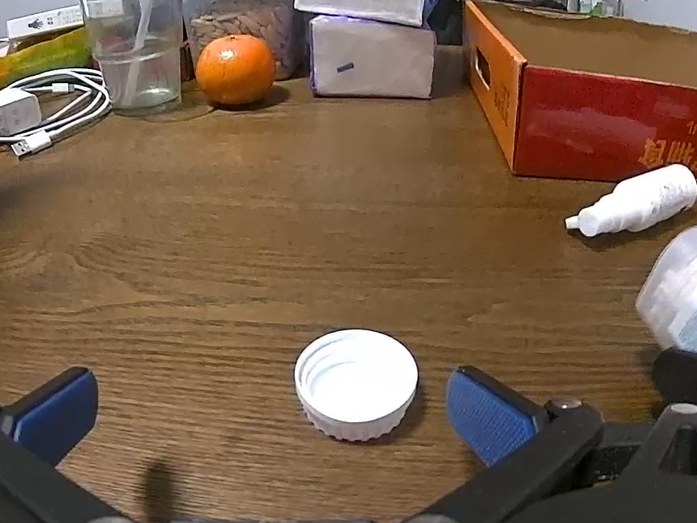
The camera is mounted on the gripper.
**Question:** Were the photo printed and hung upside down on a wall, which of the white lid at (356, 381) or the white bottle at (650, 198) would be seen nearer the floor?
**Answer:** The white bottle

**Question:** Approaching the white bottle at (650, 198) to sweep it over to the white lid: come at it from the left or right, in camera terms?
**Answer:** Right

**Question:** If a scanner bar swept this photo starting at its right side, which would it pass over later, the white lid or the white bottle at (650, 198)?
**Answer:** The white lid

